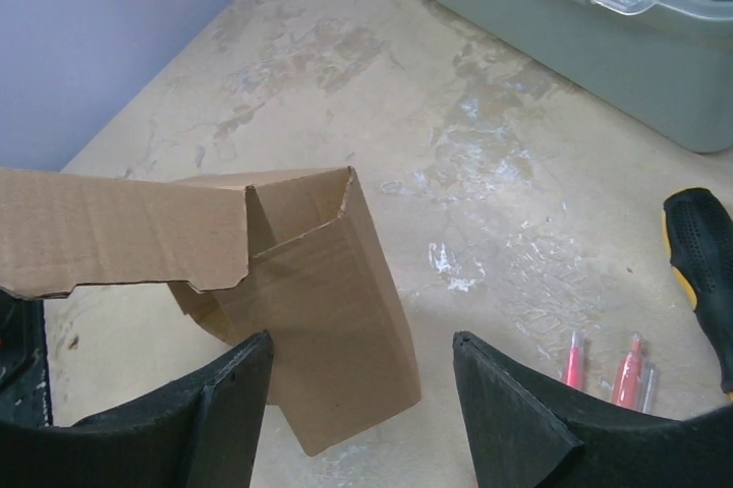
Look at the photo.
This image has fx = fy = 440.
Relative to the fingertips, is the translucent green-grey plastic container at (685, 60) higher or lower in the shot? In the shot, the translucent green-grey plastic container at (685, 60) appears higher than the fingertips.
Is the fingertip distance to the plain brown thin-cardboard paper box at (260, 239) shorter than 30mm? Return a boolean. false
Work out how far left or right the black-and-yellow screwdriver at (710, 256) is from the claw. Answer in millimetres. Best guess: 157mm right.
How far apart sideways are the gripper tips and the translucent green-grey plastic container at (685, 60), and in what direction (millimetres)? It comes to 142mm right.
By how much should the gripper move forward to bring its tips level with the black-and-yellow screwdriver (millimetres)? 51mm in the pointing direction.
